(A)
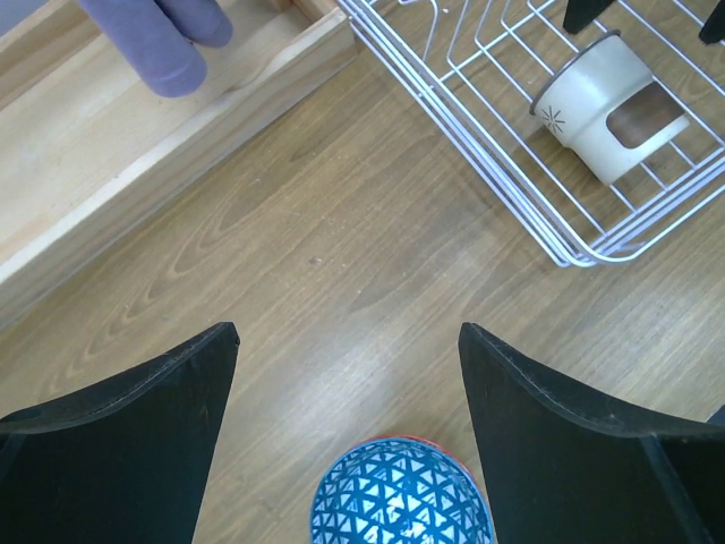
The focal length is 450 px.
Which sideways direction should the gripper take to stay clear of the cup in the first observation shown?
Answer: left
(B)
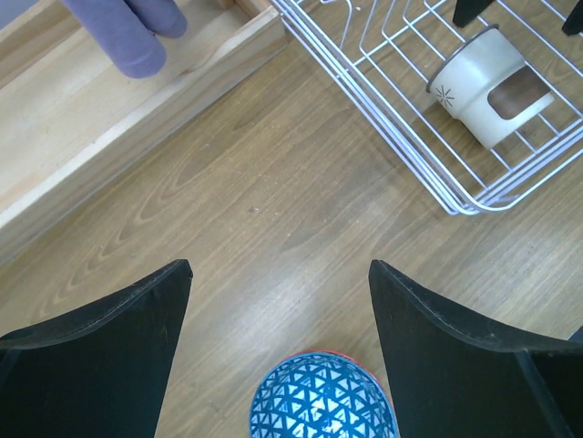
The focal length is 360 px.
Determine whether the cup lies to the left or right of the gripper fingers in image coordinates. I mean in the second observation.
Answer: right
